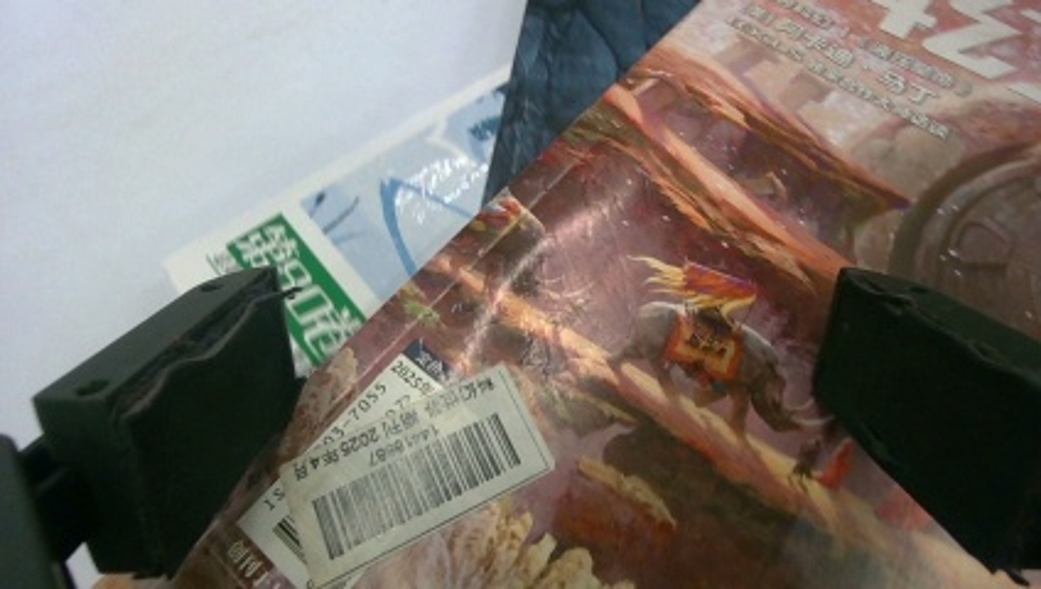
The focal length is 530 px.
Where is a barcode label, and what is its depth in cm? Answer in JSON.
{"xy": [376, 487], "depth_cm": 8.2}
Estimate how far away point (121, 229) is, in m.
0.139
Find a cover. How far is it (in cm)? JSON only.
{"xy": [808, 146], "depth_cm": 12.4}
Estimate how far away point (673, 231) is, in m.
0.099
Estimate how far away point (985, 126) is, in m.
0.129
